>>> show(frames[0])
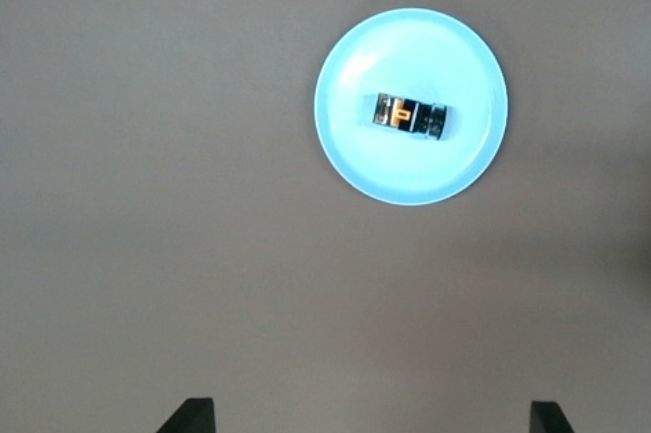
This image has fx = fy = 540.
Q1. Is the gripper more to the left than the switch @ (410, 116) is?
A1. yes

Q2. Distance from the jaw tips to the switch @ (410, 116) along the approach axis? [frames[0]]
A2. 34.6 cm

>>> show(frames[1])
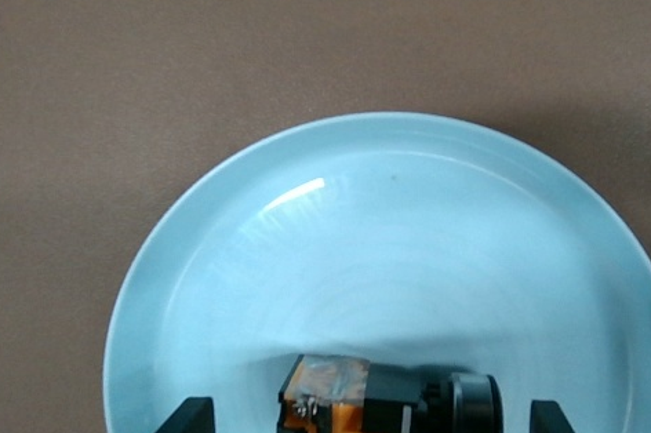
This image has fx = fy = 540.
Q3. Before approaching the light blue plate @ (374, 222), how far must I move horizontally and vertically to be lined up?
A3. right by 0.0 cm, up by 6.3 cm

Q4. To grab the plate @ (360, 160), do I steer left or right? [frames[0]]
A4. left

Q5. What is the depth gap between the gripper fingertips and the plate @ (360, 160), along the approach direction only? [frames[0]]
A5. 38.6 cm

